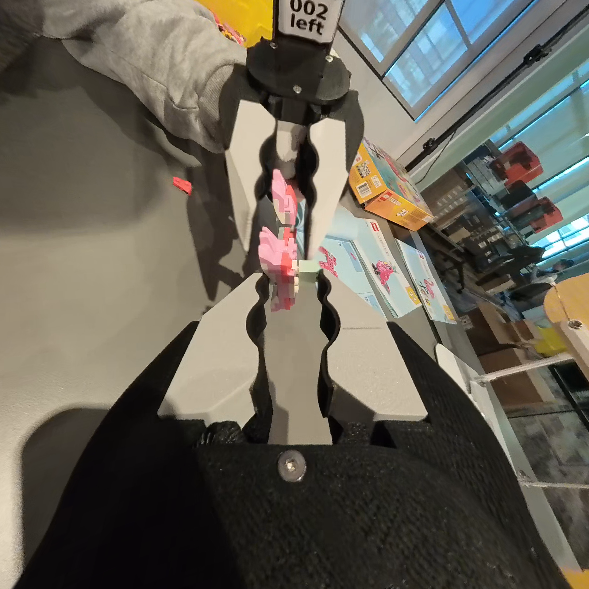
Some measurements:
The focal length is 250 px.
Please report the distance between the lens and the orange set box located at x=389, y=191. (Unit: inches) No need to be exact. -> 19 in
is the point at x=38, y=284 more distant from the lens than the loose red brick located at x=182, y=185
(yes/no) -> no
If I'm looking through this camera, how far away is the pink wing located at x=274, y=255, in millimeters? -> 119 mm
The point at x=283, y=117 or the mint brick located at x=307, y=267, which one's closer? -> the mint brick located at x=307, y=267
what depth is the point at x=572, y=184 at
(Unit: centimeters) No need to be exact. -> 427 cm
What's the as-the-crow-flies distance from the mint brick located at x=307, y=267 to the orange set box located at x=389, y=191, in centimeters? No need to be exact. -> 44 cm
